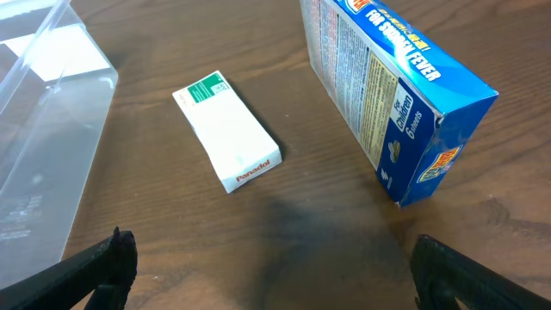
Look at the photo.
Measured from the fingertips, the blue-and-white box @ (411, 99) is 9.3 centimetres away.
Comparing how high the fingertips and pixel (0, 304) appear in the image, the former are higher.
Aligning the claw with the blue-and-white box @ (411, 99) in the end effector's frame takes 6.3 centimetres right and 4.1 centimetres up.
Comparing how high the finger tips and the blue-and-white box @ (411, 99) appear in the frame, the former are lower.
